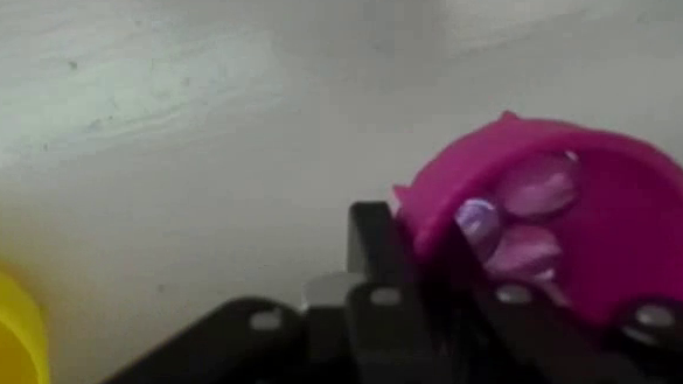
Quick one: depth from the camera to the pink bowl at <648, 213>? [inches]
7.0 in

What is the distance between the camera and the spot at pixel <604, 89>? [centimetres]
25.5 cm

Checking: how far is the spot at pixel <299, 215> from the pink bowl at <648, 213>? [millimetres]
111 mm

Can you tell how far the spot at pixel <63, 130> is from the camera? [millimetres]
237 mm

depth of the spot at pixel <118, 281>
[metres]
0.263 m

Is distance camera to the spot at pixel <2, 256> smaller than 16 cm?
no

